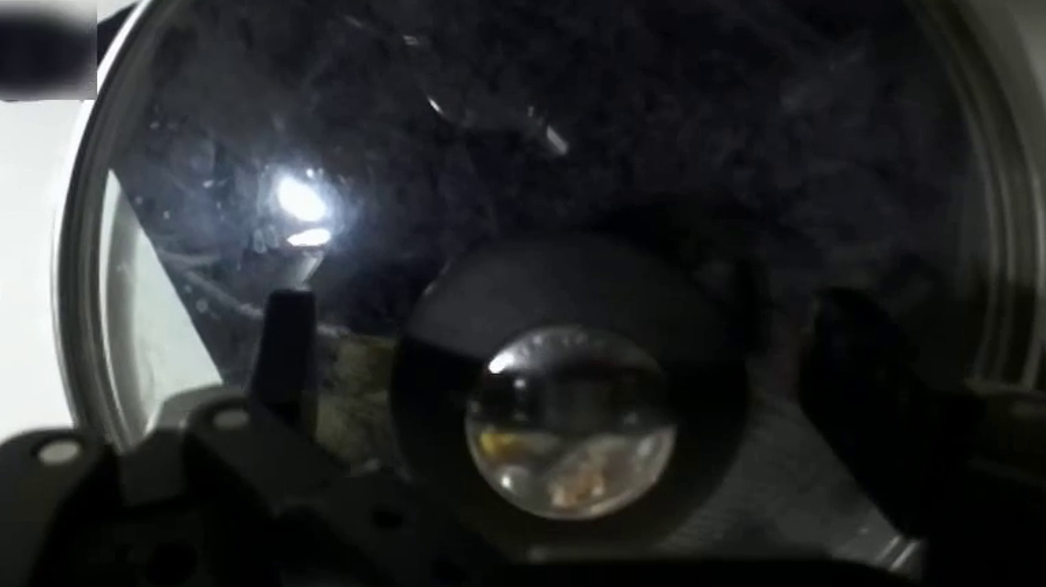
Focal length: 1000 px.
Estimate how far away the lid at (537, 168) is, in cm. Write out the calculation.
Real size ≈ 18.8 cm
Edge pixels: (81, 143), (1032, 196)
Apparent size = √((1032 - 81)² + (196 - 143)²) = 952 px
Distance = focal length · real size / apparent size = 1000 · 18.8 / 952 = 19.7 cm
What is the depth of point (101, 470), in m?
0.107
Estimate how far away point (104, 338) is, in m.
0.208
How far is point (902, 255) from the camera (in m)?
0.196
